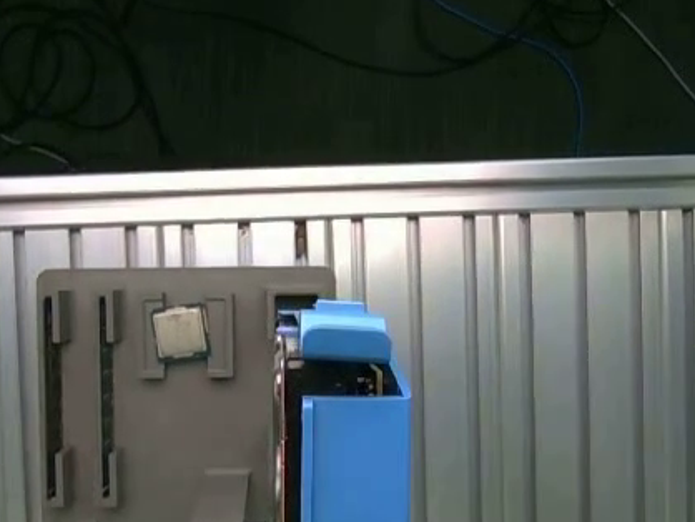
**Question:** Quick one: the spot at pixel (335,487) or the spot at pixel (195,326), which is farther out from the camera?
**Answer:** the spot at pixel (195,326)

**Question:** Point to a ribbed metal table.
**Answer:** (591,443)

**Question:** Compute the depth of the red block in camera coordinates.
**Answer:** I don't see a red block.

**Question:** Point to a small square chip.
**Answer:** (178,331)

